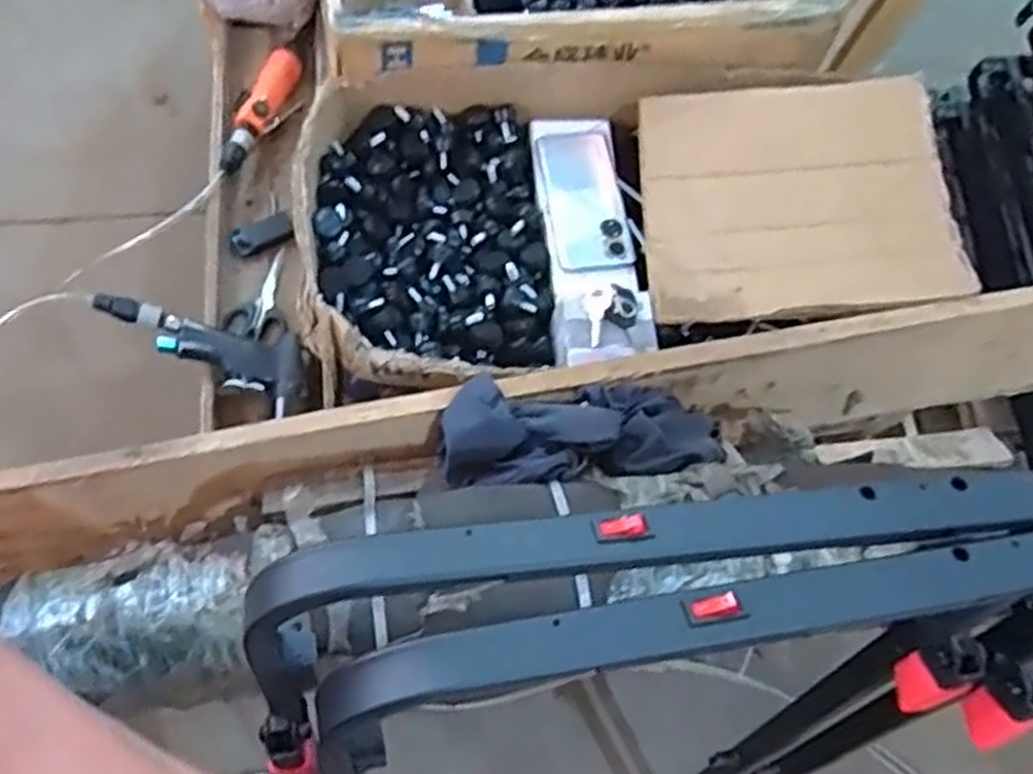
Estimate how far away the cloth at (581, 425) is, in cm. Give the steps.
Opposite edges: (437, 433), (714, 421)
Real span parallel to the image plane ≈ 21.5 cm
Span in the image = √((714 - 437)² + (433 - 421)²) = 277 px
Focal length ≈ 810 px
Depth = focal length · real span / span in the image = 810 · 21.5 / 277 = 62.9 cm
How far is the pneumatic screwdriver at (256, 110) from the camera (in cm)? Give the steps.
Opposite edges: (298, 52), (223, 174)
Real span parallel to the image plane ≈ 17.0 cm
Span in the image = √((298 - 223)² + (174 - 52)²) = 143 px
Depth = focal length · real span / span in the image = 810 · 17.0 / 143 = 96.3 cm
